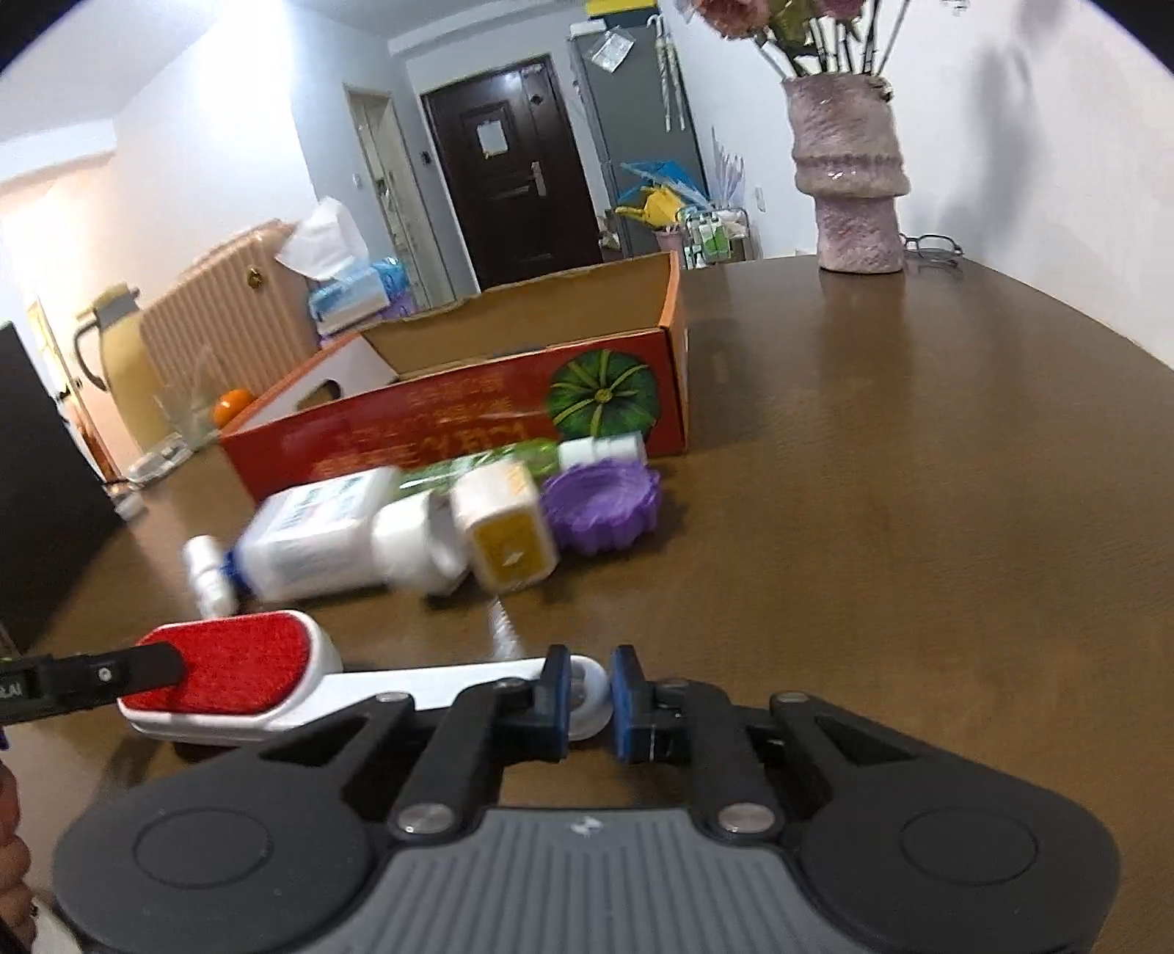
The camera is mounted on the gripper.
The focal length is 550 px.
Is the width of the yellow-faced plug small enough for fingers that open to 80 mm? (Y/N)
Y
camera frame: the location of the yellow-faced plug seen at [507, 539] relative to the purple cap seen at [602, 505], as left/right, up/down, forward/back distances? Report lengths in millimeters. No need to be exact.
left: 38 / down: 14 / back: 15
